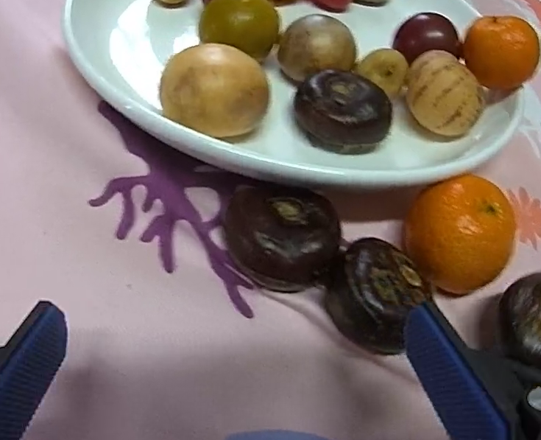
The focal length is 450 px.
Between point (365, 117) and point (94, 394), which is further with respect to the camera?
point (365, 117)

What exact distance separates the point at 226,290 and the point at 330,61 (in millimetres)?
116

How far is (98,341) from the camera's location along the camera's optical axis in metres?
0.14

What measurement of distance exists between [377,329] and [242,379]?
46mm

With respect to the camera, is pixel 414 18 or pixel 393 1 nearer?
pixel 414 18

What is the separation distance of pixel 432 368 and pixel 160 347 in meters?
0.09

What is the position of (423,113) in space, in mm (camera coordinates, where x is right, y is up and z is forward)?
(72, 48, 198)

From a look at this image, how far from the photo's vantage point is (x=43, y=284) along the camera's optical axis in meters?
0.15

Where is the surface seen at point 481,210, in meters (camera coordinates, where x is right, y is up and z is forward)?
(0.077, 0.002, 0.154)

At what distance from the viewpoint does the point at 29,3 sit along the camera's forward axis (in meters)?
0.24

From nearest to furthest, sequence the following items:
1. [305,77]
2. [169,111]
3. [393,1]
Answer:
[169,111], [305,77], [393,1]

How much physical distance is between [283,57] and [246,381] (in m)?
0.15

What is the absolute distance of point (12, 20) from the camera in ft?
0.74

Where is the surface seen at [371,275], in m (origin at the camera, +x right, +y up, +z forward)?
(0.032, -0.018, 0.140)

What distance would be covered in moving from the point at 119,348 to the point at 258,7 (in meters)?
0.16

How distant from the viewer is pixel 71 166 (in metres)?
0.18

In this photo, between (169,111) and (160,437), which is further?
(169,111)

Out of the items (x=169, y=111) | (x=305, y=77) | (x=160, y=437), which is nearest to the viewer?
(x=160, y=437)

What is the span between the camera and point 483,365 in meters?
0.09

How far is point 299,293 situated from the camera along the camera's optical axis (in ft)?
0.53

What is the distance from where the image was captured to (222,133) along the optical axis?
174 mm

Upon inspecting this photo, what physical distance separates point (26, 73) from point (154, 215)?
4.45 inches

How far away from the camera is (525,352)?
12.9 centimetres
